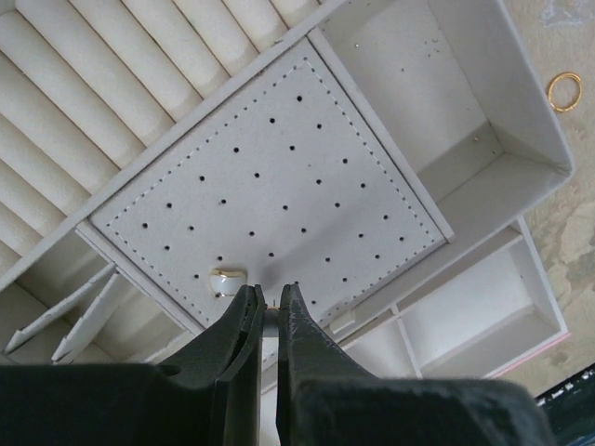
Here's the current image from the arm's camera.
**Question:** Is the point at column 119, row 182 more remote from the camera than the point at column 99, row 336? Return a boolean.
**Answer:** False

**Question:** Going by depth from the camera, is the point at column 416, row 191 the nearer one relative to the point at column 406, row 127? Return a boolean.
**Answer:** True

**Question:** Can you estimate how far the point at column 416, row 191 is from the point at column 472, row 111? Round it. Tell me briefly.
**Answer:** It's about 0.06m.

